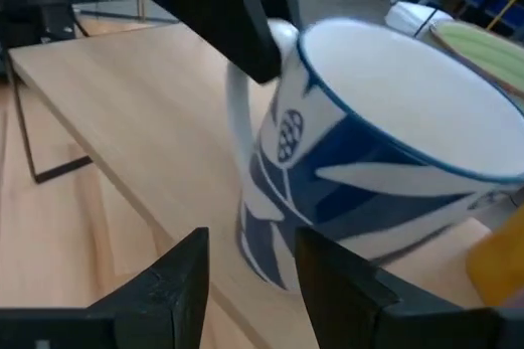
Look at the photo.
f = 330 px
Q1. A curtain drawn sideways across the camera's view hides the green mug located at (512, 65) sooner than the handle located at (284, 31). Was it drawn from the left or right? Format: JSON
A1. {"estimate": "right"}

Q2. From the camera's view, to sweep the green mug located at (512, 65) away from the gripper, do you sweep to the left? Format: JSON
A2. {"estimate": "no"}

